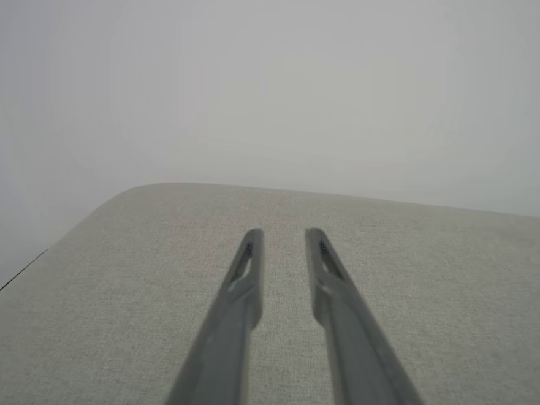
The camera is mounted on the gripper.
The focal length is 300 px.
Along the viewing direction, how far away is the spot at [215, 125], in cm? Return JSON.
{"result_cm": 62.8}
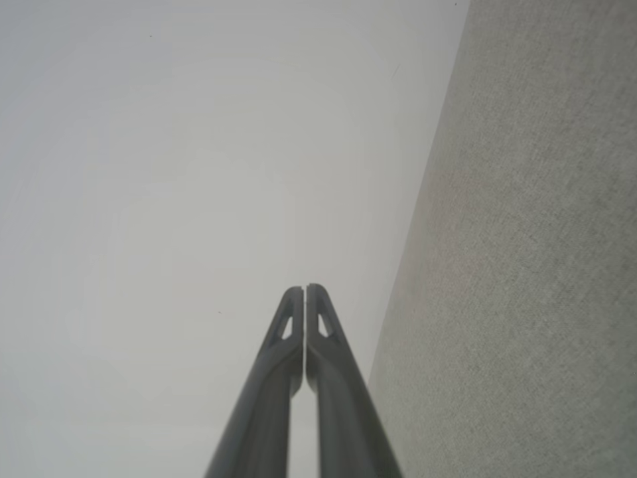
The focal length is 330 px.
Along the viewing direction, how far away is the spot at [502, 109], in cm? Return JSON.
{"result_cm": 22.8}
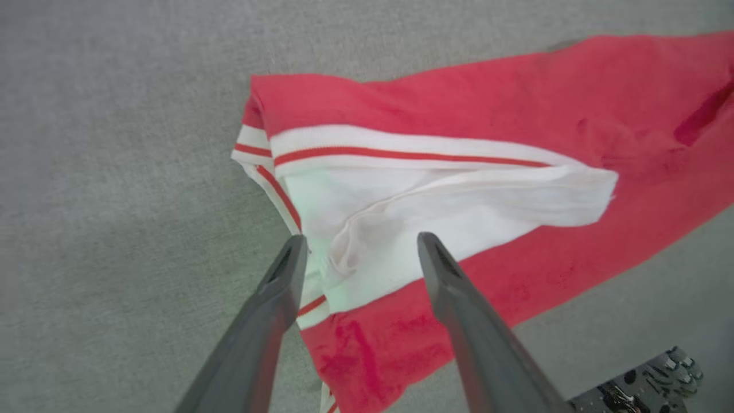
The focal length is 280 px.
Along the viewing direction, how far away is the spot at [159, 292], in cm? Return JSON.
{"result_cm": 15.6}
